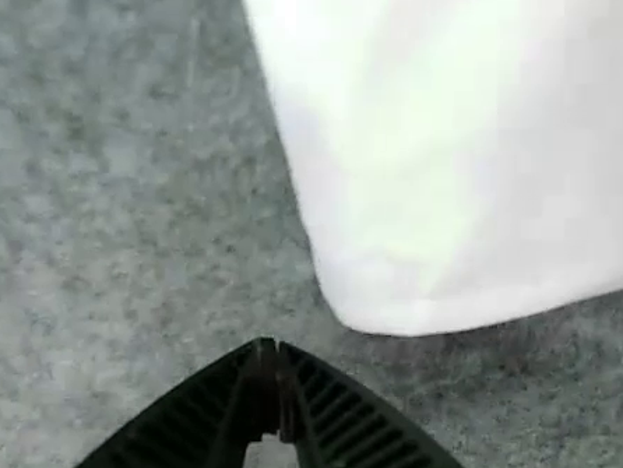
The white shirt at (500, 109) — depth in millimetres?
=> 139
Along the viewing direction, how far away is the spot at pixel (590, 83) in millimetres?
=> 138
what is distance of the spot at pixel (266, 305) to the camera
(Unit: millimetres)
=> 157
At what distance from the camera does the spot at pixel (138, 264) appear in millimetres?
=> 153
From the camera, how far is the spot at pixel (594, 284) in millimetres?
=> 155
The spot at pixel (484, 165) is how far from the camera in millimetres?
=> 142
